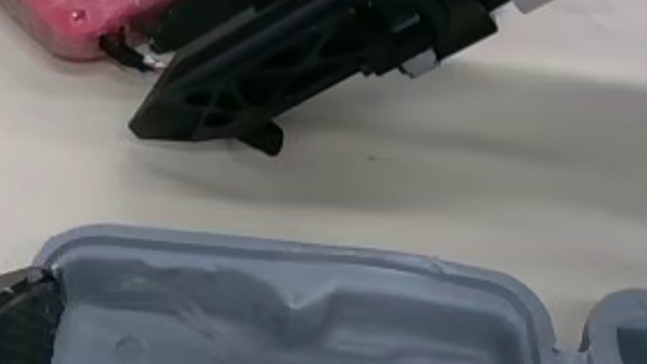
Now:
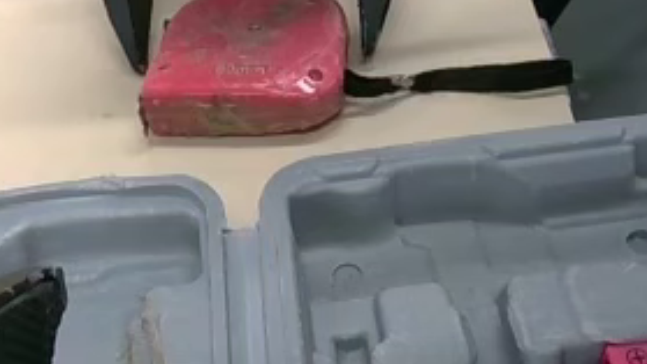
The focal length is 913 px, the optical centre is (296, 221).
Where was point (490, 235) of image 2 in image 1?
out of view
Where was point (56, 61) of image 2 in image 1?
hidden
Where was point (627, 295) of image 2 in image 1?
out of view
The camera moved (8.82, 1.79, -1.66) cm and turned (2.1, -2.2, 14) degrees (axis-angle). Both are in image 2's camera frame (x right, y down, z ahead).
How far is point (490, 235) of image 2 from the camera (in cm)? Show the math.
Match in image 1: out of view, so can't triangulate
Depth by eye ≈ 22.5 cm
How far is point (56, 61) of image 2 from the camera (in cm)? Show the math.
Match in image 1: hidden, so can't triangulate
Depth by eye ≈ 31.6 cm
